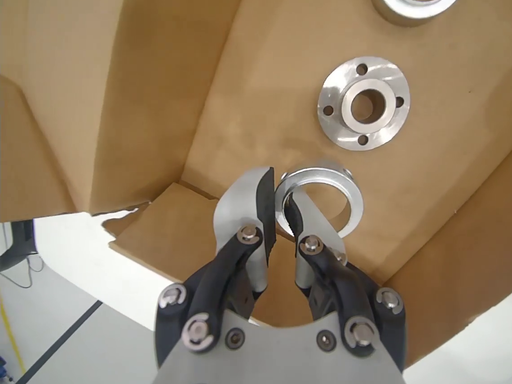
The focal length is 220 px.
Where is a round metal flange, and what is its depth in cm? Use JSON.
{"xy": [374, 78], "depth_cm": 12.6}
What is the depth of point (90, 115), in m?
0.106
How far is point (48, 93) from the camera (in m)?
0.141
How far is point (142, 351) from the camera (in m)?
0.433
